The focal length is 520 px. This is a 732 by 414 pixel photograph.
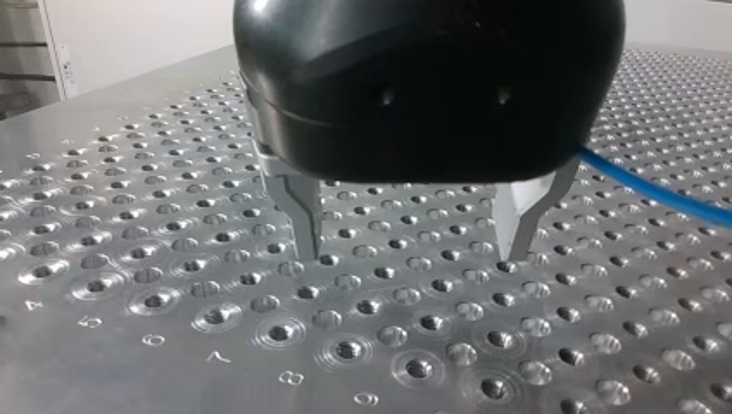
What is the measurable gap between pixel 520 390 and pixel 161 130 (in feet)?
0.744

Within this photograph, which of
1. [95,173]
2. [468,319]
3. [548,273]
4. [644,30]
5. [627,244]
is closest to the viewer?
[468,319]

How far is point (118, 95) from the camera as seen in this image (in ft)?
1.066

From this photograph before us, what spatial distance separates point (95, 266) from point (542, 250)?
15.7 cm

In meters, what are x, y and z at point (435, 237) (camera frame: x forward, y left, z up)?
(0.204, -0.025, -0.005)

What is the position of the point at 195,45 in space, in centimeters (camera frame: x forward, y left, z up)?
(132.4, 44.3, 44.8)

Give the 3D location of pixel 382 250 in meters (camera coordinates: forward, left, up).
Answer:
(0.191, -0.004, -0.010)

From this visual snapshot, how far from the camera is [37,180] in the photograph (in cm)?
22.1

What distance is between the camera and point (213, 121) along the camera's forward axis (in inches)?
11.64

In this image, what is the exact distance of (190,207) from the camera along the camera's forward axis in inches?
8.22

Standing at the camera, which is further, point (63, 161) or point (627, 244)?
point (63, 161)

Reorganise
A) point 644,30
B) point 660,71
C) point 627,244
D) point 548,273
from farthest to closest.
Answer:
point 644,30, point 660,71, point 627,244, point 548,273

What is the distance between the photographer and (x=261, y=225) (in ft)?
0.659

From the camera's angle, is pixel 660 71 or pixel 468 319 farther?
pixel 660 71

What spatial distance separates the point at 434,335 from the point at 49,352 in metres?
0.103

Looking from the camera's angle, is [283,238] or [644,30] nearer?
[283,238]

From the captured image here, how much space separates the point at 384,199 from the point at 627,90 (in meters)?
0.305

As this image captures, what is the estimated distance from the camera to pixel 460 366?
0.468ft

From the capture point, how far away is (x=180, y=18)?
1301mm

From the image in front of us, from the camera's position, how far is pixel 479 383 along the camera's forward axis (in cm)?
13.8

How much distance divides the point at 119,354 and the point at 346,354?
0.059 meters

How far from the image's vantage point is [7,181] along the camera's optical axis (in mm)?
216

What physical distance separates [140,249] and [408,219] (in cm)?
10.1
